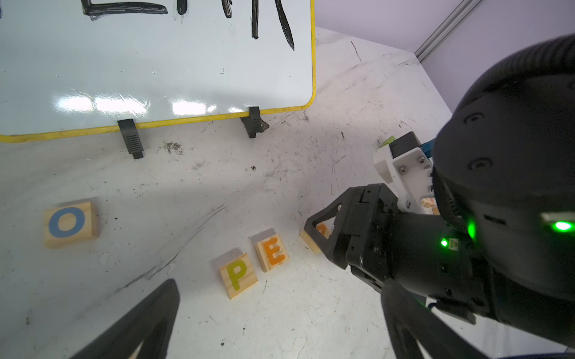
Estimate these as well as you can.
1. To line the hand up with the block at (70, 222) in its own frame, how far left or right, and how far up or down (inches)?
left: 7.1, then down: 0.8
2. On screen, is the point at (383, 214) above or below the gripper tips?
above
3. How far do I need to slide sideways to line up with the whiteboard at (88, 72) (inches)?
left: 7.1
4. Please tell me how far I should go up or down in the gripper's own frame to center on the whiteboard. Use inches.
up: 3.3
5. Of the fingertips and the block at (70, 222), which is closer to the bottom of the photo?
the fingertips
